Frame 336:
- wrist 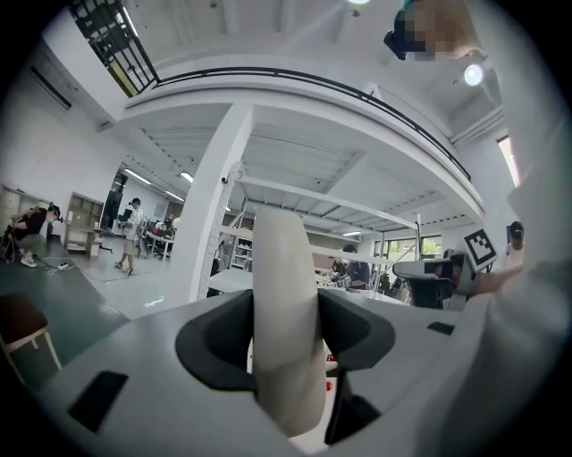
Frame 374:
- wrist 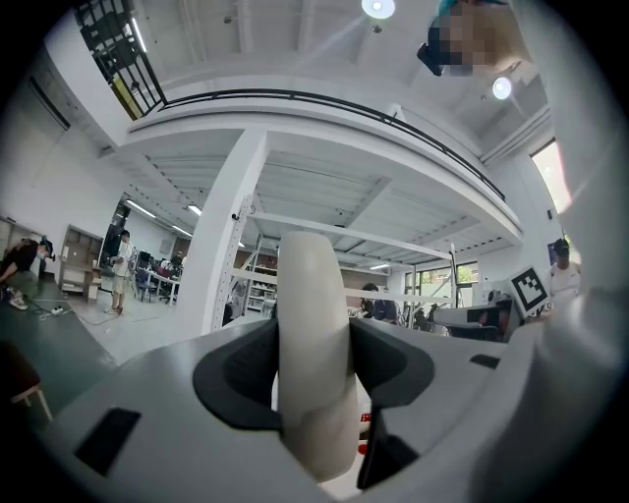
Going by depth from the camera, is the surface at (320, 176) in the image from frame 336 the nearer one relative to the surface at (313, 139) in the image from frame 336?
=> nope
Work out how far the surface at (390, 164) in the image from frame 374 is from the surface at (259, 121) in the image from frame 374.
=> Roughly 4.4 feet in a straight line.
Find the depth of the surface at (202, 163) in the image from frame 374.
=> 6.0 feet from the camera.
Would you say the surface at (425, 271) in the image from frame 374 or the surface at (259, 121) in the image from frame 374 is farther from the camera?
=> The surface at (425, 271) in the image from frame 374.
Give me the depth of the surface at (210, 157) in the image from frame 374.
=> 5.7 feet, roughly.
